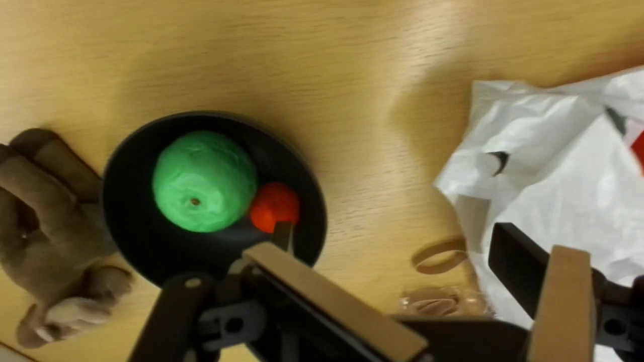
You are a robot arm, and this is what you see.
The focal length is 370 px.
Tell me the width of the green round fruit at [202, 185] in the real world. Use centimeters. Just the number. 7.5
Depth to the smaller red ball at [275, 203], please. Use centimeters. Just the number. 29.7
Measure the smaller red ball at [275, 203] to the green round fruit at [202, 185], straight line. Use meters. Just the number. 0.061
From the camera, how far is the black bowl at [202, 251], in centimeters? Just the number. 34.6
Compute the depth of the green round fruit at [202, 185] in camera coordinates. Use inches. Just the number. 10.3
